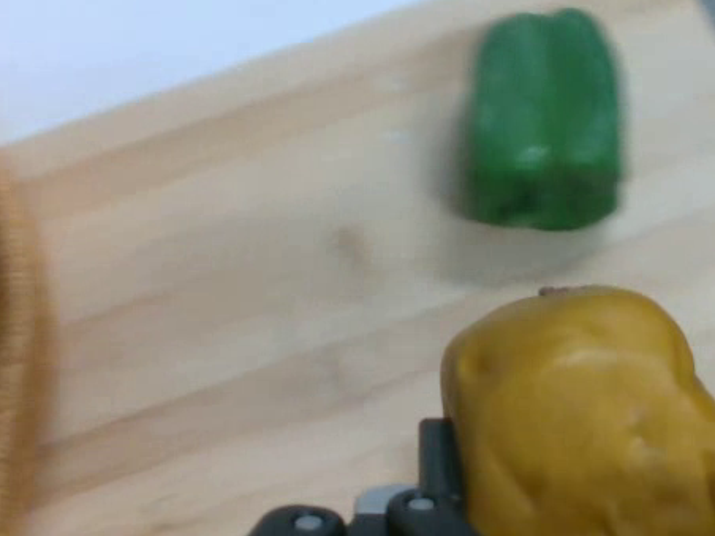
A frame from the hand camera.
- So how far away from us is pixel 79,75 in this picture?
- That's 45.4cm.
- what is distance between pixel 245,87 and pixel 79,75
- Estimated: 7.7cm.
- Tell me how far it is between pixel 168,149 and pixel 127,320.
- That's roughly 8.0cm.
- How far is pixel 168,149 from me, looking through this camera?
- Roughly 43.8cm.
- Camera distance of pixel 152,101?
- Its depth is about 44.6cm.
